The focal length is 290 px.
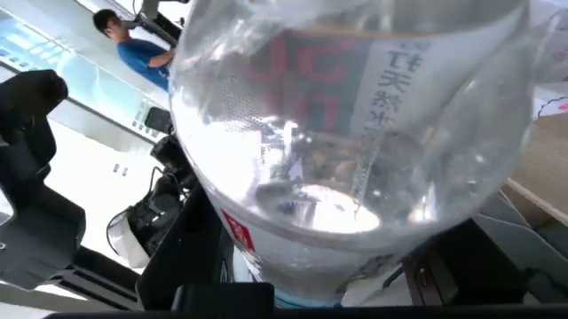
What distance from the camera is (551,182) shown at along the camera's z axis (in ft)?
1.32

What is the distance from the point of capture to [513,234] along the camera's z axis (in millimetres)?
998

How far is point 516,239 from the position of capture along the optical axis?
0.98 m

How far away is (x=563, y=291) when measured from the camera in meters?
0.84

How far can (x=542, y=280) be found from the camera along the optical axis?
879 millimetres

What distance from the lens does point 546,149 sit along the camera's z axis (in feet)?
1.41

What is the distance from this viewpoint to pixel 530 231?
960 mm
